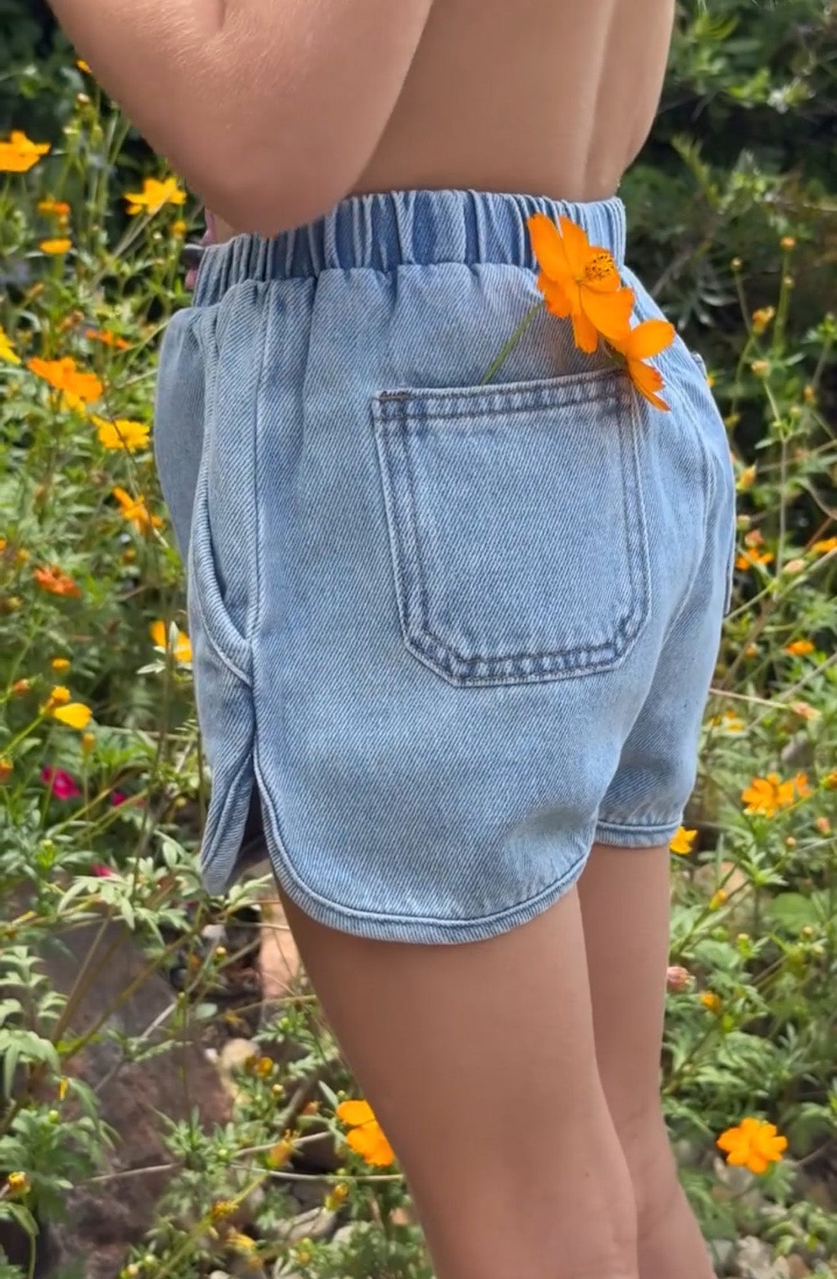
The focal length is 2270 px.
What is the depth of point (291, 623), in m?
0.855
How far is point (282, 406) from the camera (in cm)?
86.4
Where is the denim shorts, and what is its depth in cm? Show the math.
Pixel: (434, 568)
Edge pixels: (383, 195), (486, 936)
Size in the image = √((486 - 383)² + (936 - 195)²) = 748 px
True size ≈ 28.5 cm
Depth = focal length × true size / size in the image = 2270 × 28.5 / 748 = 86.5 cm
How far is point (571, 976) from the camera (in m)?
0.889
